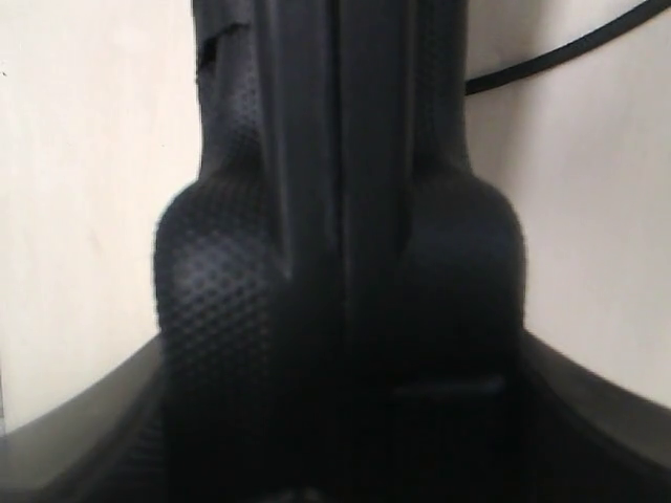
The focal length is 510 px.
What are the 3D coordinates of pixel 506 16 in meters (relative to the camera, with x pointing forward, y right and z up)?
(0.237, 0.079, 0.096)

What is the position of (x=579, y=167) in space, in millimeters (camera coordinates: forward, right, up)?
(239, 113, 28)

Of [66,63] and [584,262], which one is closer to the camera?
[584,262]

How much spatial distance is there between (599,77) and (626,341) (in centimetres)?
12.3

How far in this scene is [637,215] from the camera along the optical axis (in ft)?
0.77

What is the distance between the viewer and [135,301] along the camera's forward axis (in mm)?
380

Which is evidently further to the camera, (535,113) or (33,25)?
(33,25)

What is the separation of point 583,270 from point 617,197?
37 millimetres

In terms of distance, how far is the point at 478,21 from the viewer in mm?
242

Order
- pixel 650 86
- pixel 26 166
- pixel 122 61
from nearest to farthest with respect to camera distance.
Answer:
pixel 650 86, pixel 122 61, pixel 26 166

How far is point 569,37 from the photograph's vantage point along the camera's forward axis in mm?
229

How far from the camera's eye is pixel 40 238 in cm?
40.3

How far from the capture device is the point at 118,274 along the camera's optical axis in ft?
1.25

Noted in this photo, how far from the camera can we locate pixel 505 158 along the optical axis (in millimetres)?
250

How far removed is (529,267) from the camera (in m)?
0.26

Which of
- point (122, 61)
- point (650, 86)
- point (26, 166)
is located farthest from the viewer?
point (26, 166)

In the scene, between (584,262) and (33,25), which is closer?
(584,262)

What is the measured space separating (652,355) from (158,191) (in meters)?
0.30

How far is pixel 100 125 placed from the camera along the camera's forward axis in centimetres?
35.3

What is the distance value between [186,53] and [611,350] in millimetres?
283

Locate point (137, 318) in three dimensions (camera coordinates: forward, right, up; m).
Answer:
(0.383, -0.144, -0.066)

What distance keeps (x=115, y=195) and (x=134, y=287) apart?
0.223 feet

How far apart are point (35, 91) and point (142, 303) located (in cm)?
16.8
